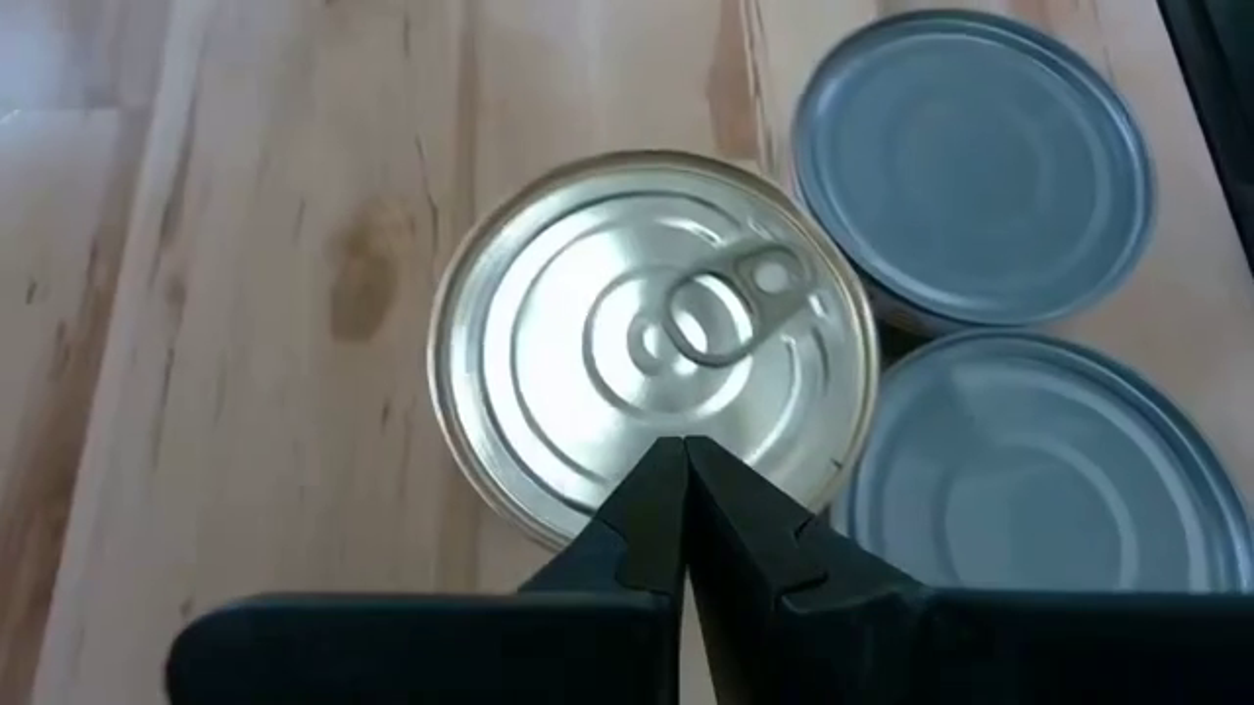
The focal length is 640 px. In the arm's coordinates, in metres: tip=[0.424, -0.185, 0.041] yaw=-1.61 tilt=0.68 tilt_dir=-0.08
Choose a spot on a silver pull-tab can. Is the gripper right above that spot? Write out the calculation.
Silver pull-tab can: pixel (657, 335)
Going straight down, the gripper lands at: (669, 498)
Offset right in the image ≈ -0.005 m
Offset up in the image ≈ 0.025 m
Image right, in the arm's axes = (cos(yaw), sin(yaw)) = (cos(-1.61), sin(-1.61)) = (-0.039, -0.999)
Image up, in the arm's axes = (-sin(yaw), cos(yaw)) = (0.999, -0.039)
Move = offset right · image right + offset up · image up = -0.005 · (-0.039, -0.999) + 0.025 · (0.999, -0.039) = (0.025, 0.004) m
Target = tip + move = (0.424, -0.185) + (0.025, 0.004) = (0.449, -0.181) m
Length of the move = √(0.025² + 0.004²) = 0.025 m
Lined up (within 0.02 m)? 0.025 ≥ 0.02, so no
